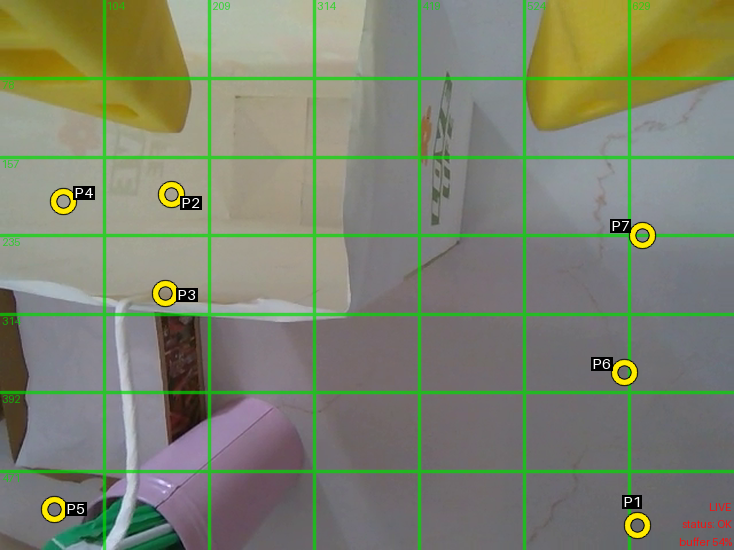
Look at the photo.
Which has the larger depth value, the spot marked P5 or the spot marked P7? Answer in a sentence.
The spot marked P5 is deeper.
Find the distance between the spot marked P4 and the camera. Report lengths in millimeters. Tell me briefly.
252 mm from the camera.
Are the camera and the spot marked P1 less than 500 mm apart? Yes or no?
yes
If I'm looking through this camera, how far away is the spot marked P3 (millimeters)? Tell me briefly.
134 mm from the camera.
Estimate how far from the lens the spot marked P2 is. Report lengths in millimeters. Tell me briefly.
Approximately 330 mm.
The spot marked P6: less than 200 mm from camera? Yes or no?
no
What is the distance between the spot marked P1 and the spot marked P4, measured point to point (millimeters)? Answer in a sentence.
That's roughly 459 mm.
